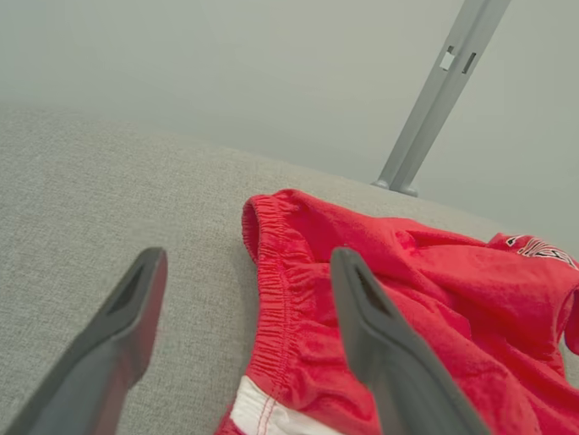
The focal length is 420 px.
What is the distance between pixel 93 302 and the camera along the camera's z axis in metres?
0.209

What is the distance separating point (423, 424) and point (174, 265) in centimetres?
20.8

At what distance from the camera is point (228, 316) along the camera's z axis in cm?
23.2

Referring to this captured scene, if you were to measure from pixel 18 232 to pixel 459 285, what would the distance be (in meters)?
0.261

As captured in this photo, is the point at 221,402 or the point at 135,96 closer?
the point at 221,402

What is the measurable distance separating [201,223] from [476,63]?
2.044ft

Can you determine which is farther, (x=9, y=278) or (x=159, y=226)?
(x=159, y=226)

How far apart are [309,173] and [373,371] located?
37.0 cm

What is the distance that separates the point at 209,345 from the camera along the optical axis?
21.2cm

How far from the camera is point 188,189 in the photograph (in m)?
0.331

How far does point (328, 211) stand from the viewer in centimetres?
25.0

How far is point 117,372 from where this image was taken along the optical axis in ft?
0.238

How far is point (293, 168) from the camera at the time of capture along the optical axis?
1.452ft

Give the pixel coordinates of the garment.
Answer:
[456,329]

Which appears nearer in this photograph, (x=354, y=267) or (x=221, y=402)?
(x=354, y=267)

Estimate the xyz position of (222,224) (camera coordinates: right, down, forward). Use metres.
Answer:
(-0.049, 0.005, 0.303)

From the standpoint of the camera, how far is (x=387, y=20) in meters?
0.675

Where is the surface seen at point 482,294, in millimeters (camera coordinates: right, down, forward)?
(106, 43, 238)
